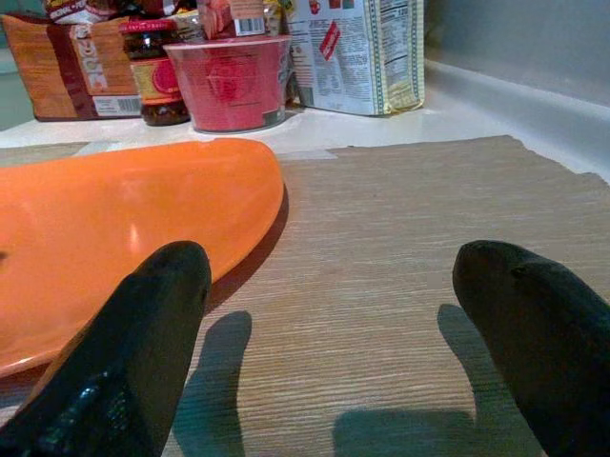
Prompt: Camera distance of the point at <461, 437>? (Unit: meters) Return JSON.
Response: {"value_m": 0.099}

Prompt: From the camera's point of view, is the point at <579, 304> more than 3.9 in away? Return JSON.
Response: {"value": false}

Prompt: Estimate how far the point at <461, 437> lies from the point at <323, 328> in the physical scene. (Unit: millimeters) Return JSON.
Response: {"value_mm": 52}

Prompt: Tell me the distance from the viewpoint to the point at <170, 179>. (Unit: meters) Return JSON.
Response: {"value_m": 0.248}

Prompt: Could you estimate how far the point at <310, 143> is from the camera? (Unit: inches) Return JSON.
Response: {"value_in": 13.5}

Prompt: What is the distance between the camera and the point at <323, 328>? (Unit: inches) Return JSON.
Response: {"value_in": 5.2}

